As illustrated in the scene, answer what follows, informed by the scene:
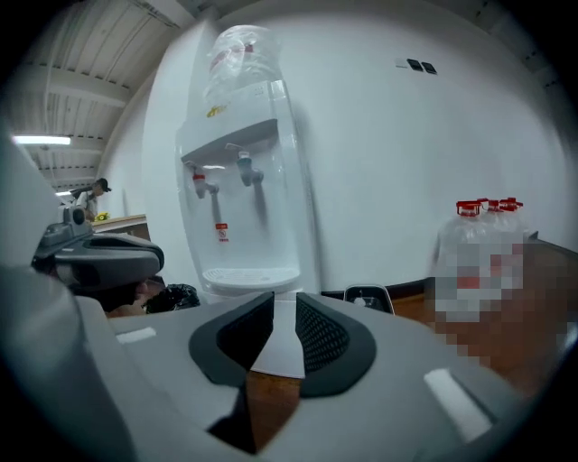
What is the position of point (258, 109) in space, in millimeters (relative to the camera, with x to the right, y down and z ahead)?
(-55, -211, 193)

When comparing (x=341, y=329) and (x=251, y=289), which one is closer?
(x=341, y=329)

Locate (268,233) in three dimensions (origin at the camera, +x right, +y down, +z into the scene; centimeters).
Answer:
(-4.1, 1.0, 26.6)

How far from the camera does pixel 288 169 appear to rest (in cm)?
21.2

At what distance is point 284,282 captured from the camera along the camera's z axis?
0.238 m

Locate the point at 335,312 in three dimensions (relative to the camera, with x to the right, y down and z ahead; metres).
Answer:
(0.027, 0.050, 0.071)

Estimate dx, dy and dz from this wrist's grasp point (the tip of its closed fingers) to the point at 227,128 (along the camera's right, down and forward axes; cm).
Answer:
(-11.1, -24.2, 10.4)

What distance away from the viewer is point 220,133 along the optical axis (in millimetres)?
215

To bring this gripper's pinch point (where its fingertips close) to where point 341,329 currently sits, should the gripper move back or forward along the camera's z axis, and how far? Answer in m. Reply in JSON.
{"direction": "back", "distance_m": 0.049}

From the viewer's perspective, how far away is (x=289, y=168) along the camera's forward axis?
8.32 inches

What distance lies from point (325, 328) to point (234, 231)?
0.263 m

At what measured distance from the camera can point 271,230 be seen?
10.35 inches

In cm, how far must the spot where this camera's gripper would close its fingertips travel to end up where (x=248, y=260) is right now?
20.0

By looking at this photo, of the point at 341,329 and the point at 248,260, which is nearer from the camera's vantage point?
the point at 341,329

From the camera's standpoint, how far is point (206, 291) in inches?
12.00

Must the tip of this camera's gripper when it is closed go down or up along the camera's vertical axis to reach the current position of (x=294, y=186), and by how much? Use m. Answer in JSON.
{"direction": "up", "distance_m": 0.121}

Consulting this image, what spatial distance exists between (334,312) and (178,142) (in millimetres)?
428

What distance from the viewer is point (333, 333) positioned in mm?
62

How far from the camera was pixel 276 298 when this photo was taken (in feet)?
0.831

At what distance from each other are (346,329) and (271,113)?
0.947 feet

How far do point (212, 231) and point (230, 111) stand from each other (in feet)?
0.851

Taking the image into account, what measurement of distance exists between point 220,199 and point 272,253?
0.532 feet

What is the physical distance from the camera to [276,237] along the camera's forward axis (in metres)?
0.263

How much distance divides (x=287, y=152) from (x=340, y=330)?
234mm
